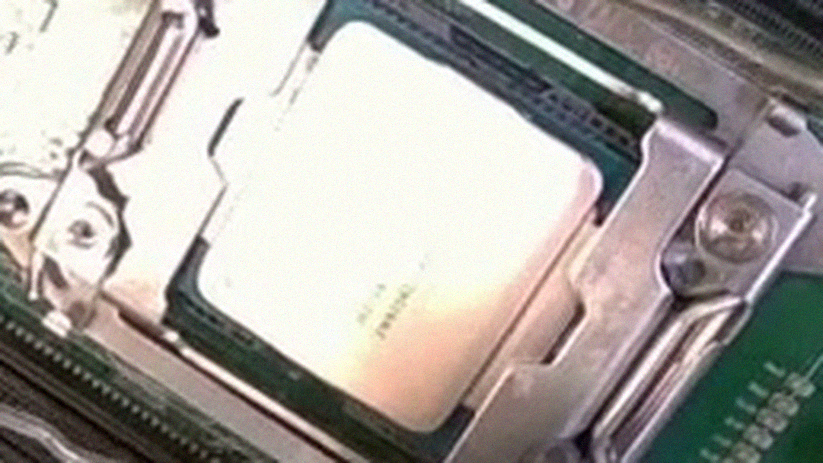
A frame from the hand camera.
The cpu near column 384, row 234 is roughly 0.037 m across.
